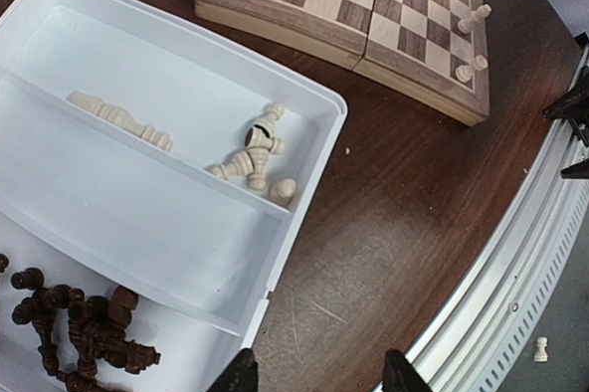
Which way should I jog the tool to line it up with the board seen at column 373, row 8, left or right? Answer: right
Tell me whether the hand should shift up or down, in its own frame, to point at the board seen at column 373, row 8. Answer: up
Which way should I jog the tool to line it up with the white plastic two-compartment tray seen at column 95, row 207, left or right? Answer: left
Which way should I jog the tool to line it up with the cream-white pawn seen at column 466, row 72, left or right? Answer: right
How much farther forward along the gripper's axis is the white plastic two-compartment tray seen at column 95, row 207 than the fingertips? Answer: around 10.3 cm
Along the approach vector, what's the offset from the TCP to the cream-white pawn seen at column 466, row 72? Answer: around 23.8 cm
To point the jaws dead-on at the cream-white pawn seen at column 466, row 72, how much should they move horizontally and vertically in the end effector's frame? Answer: right 13.5 cm, up 7.4 cm
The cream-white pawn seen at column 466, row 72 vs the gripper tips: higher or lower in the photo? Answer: higher
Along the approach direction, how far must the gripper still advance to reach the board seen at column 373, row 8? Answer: around 24.9 cm
